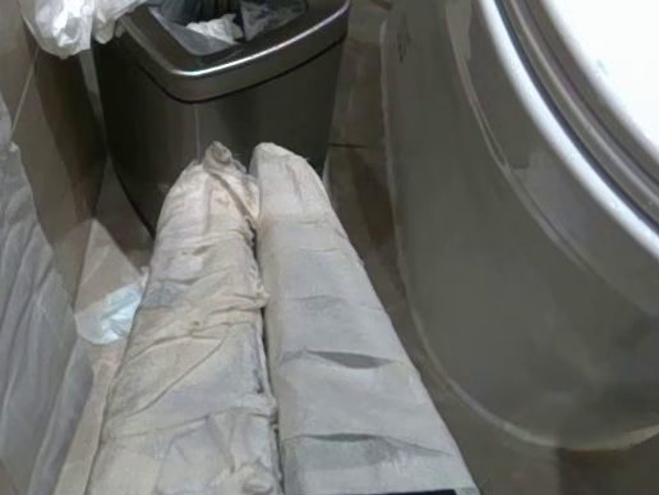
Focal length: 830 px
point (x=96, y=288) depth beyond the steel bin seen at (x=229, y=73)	0.209 meters
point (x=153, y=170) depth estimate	0.726 meters
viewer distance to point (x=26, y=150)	0.620 meters
